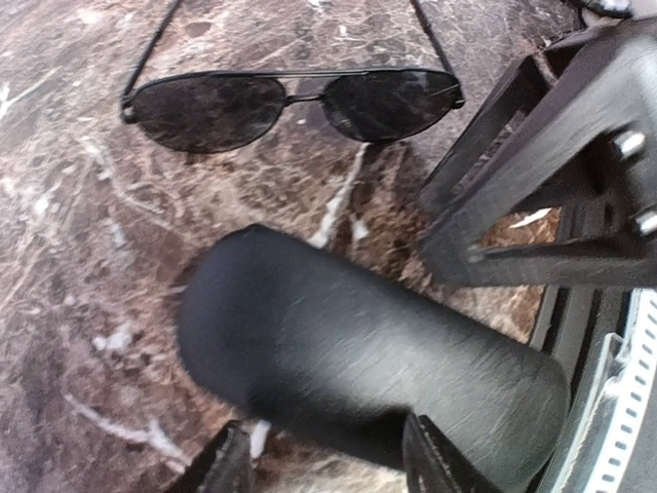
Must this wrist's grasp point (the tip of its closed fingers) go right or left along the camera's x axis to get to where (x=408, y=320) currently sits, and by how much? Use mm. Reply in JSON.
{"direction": "right", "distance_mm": 25}

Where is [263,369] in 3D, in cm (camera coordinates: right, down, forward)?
(-1.7, 3.6, 10.0)

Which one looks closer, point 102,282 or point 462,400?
point 462,400

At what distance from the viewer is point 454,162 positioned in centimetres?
12.9

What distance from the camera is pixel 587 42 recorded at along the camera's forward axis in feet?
0.218

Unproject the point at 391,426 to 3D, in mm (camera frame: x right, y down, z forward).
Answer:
(22, 54, 95)

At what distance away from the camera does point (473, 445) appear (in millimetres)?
96

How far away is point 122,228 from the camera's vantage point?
14.0 cm

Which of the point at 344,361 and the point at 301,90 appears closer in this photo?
the point at 344,361

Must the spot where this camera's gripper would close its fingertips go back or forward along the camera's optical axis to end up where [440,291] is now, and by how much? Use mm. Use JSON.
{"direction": "forward", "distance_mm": 59}

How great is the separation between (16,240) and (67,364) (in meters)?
0.068

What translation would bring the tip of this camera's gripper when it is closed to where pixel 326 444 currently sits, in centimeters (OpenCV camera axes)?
(0.0, 0.7, 0.6)

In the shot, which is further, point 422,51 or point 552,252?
point 422,51

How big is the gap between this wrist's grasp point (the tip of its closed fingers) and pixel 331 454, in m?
0.047

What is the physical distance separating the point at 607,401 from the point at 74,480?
0.280m

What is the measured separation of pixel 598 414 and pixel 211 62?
0.295 metres

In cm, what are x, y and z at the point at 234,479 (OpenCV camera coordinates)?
(-1.8, 5.0, 6.3)

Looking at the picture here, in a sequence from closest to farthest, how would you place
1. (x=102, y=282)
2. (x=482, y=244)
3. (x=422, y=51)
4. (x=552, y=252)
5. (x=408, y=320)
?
(x=552, y=252)
(x=408, y=320)
(x=102, y=282)
(x=482, y=244)
(x=422, y=51)

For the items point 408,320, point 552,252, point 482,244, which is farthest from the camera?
point 482,244

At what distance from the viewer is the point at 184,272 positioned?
14.0 cm

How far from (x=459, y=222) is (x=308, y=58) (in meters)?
0.139

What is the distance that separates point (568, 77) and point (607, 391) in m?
0.183

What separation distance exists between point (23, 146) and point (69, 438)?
15.4 centimetres

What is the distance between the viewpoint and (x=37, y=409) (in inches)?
4.46

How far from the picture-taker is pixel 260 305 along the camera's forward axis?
0.102m

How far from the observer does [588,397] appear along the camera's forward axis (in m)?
0.143

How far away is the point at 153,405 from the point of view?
12.4cm
